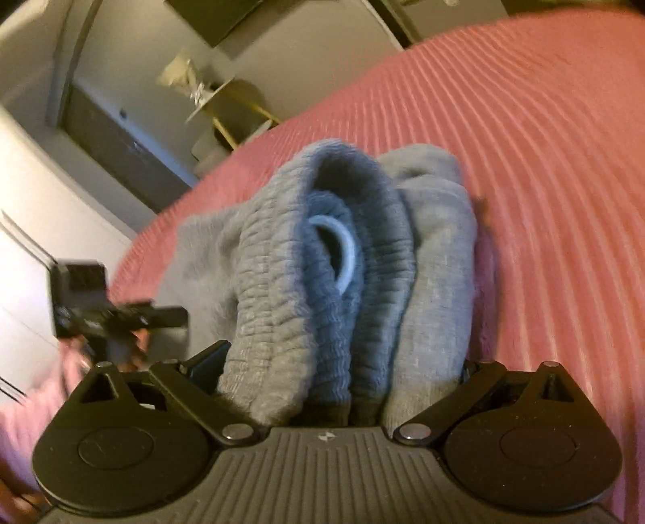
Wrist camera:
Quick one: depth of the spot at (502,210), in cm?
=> 14 centimetres
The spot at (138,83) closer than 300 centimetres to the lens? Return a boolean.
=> true
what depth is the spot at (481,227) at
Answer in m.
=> 0.15 metres
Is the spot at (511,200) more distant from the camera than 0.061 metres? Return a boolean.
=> true
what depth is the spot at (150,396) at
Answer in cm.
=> 7 centimetres
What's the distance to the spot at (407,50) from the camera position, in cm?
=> 36 centimetres
